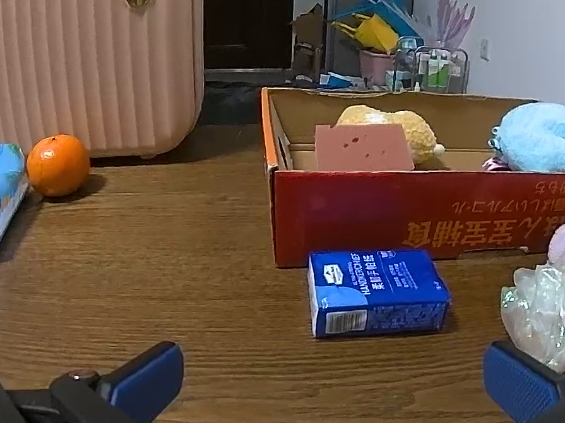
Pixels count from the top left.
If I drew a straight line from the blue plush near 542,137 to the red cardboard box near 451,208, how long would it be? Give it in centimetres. about 11.7 cm
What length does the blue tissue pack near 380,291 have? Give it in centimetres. about 7.6 cm
